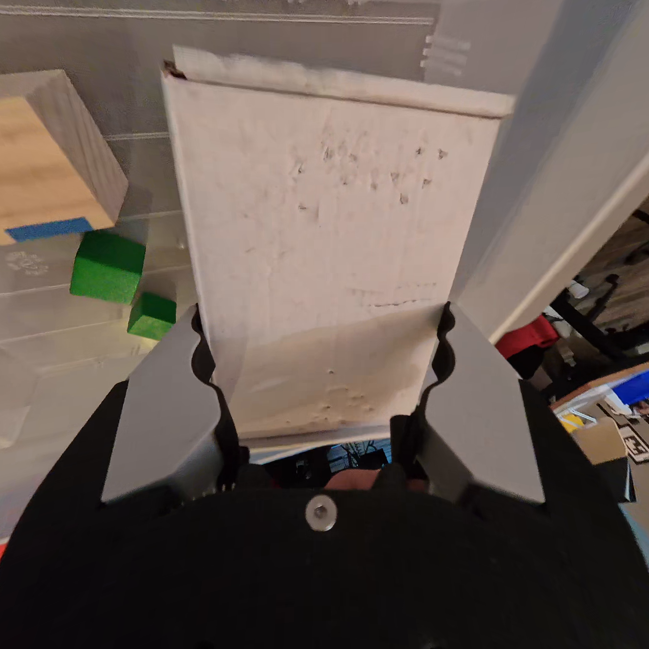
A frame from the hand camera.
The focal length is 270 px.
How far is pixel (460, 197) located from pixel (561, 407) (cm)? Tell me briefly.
Looks like 215.9 centimetres.
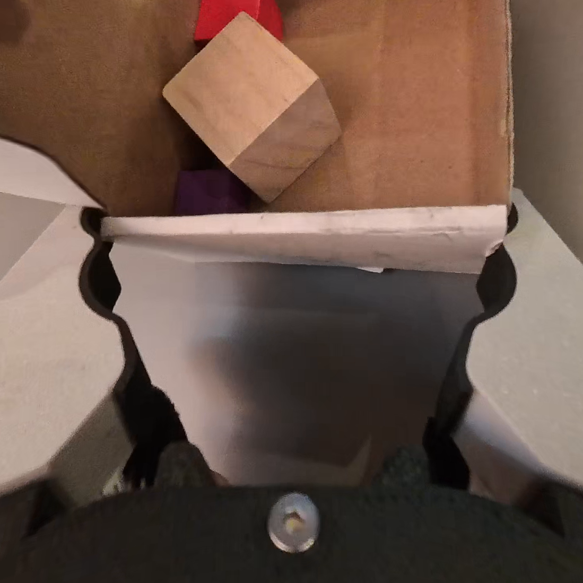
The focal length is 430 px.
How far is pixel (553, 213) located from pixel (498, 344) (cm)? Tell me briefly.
Looks like 8.4 centimetres.
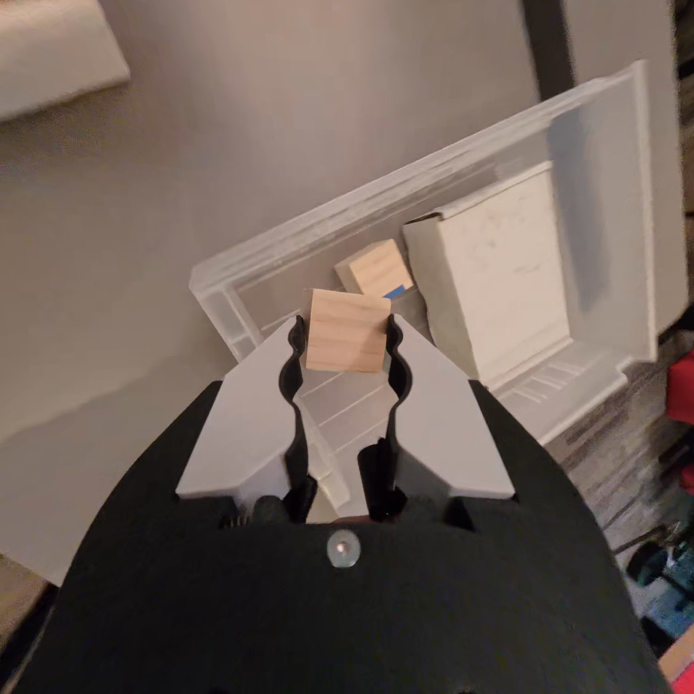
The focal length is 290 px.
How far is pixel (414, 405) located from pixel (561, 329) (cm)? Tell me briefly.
Looks like 25.8 centimetres.
